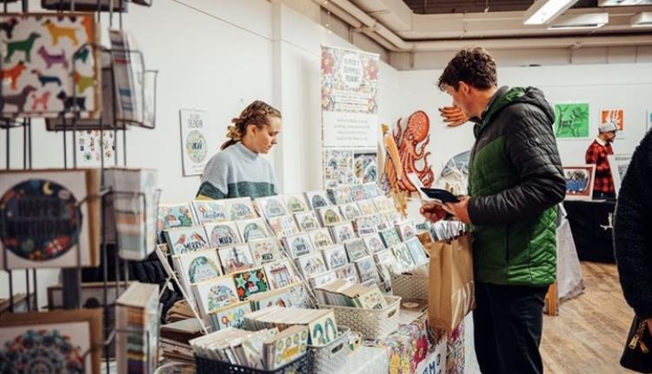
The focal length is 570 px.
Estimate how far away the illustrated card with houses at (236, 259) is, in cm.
187.1
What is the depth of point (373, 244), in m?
2.527
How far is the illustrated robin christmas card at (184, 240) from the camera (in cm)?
178.1
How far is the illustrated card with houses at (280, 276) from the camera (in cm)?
196.6
